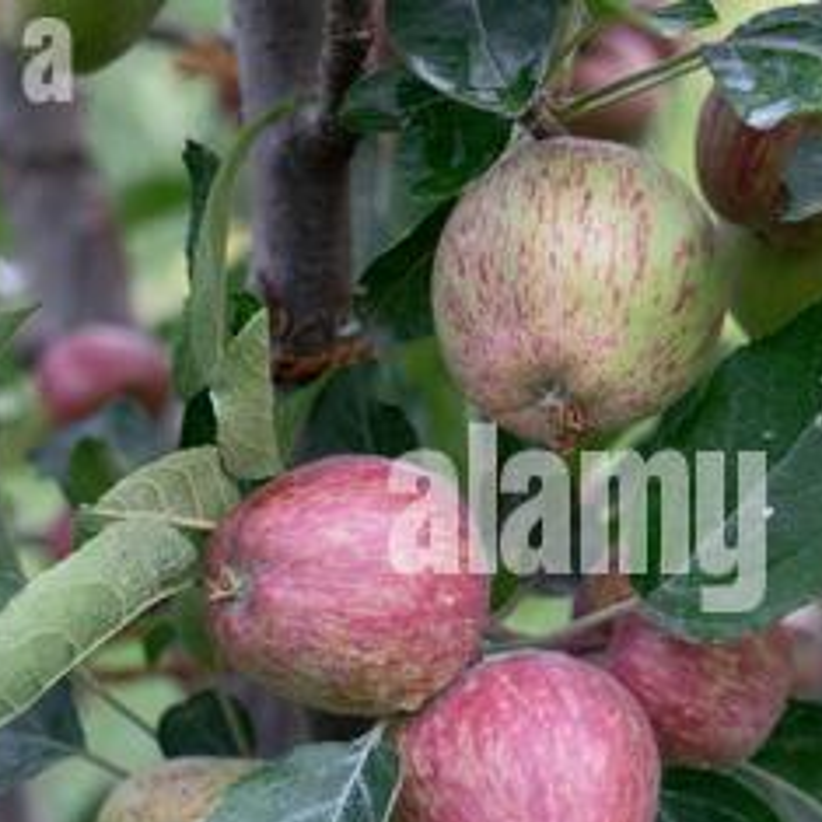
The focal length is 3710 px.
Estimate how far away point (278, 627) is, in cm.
87.6
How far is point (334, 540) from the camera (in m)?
0.874
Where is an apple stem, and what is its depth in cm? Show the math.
Position in the image: (631, 85)
Edges: (557, 117), (701, 57)
Apparent size = sqrt((701 - 557)**2 + (117 - 57)**2) = 156 px
Actual size ~ 3.8 cm
Distance from the camera = focal length * actual size / apparent size = 3710 * 3.8 / 156 = 90.4 cm
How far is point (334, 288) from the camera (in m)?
0.989
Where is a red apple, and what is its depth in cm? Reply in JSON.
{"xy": [529, 795], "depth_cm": 87.3}
